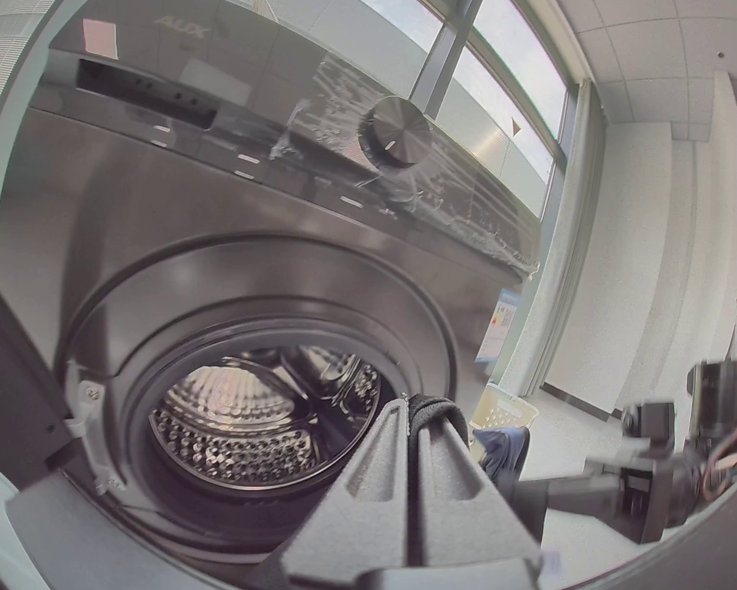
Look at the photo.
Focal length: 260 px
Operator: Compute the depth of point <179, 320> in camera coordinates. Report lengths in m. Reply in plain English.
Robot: The z-distance from the camera to point <179, 320> is 0.169 metres.
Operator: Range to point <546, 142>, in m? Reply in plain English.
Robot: The distance between the lens and point <546, 142> is 1.416 metres.
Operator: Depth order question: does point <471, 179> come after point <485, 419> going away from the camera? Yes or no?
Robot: no
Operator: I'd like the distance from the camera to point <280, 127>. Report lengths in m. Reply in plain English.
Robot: The estimated depth of point <280, 127> from the camera is 0.143 metres.
